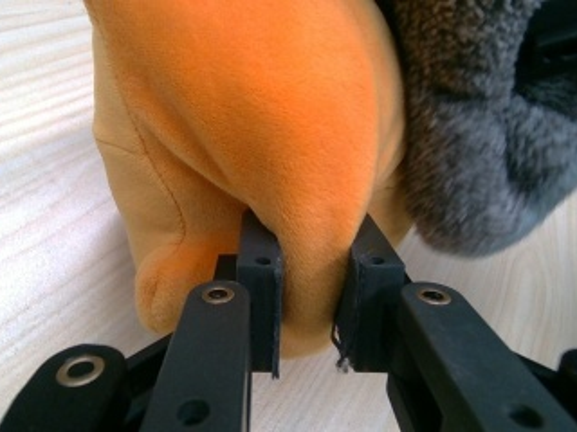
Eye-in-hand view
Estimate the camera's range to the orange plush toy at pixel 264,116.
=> 86 mm.
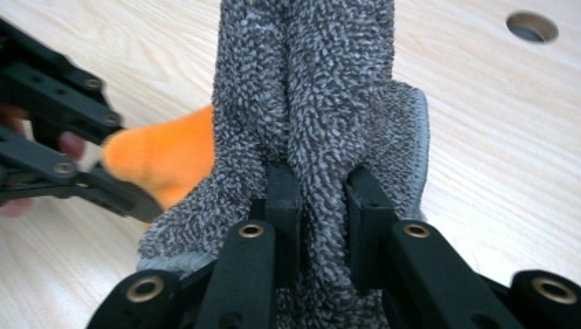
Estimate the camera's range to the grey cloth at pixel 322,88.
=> 84 mm.
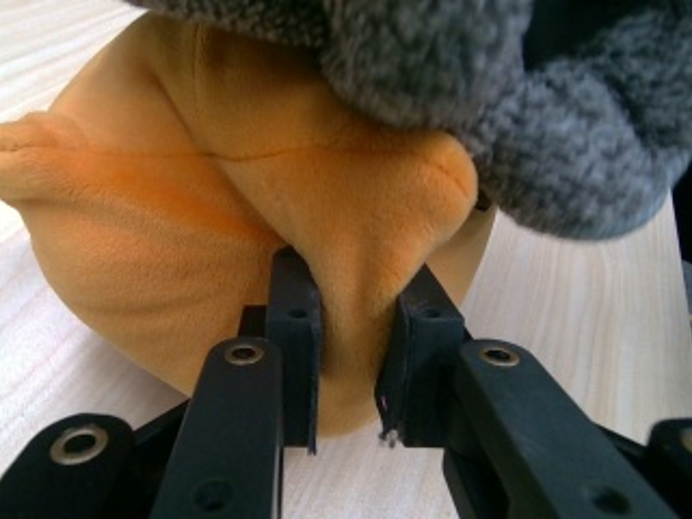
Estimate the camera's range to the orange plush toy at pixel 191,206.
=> 94 mm.
